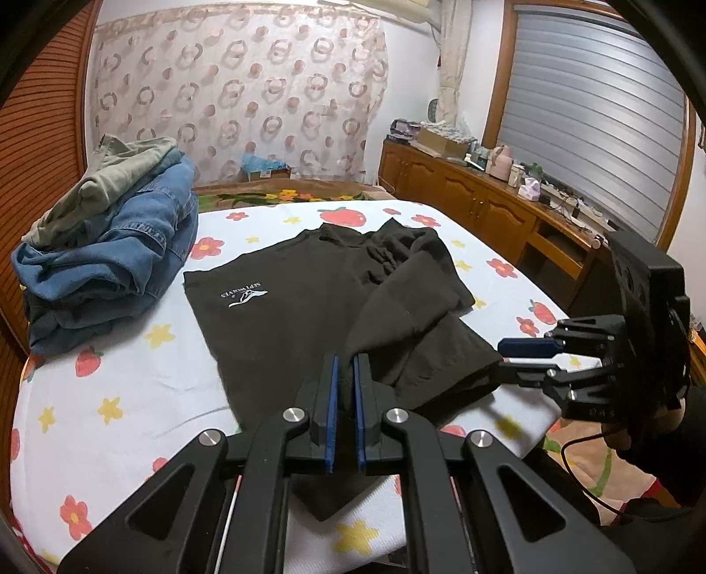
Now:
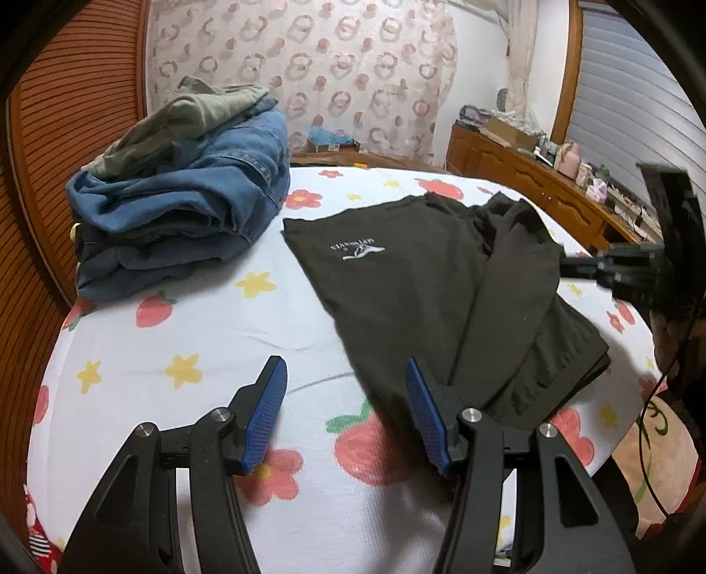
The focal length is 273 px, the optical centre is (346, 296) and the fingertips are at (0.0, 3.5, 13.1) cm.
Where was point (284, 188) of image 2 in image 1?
[189, 239]
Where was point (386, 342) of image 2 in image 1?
[256, 380]
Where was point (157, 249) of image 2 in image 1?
[84, 310]
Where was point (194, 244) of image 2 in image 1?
[110, 305]
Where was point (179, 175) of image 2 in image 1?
[91, 249]
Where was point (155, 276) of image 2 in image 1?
[85, 333]
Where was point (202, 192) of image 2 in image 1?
[108, 265]
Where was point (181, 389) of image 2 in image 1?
[109, 424]
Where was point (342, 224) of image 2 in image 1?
[235, 270]
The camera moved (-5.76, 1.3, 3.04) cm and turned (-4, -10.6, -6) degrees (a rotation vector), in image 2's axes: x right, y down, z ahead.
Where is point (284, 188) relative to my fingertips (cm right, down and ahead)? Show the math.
Same point in image 1: (189, 239)
Lens distortion: too large to triangulate
Estimated depth ~ 27.7 cm
Right of the camera ~ -6.7 cm
Down from the camera ~ -11.8 cm
Offset = (right, down, depth) - fingertips = (-6.7, -11.8, 27.7) - (0.0, 3.5, 13.1) = (-6.7, -15.3, 14.6) cm
Between the fingers? no
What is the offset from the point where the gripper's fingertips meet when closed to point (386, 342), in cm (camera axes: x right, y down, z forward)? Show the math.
Same point in image 1: (256, 380)
Lens distortion: too large to triangulate
Estimated depth ~ 15.9 cm
Right of the camera = (x - centre x) * depth / focal length = (386 - 346) * 15.9 / 273 = 2.3 cm
Down from the camera = (y - centre y) * depth / focal length = (342 - 296) * 15.9 / 273 = 2.7 cm
Offset = (right, down, depth) - fingertips = (2.3, 2.7, 15.9) - (0.0, 3.5, 13.1) = (2.3, -0.8, 2.8) cm
Between the fingers? no
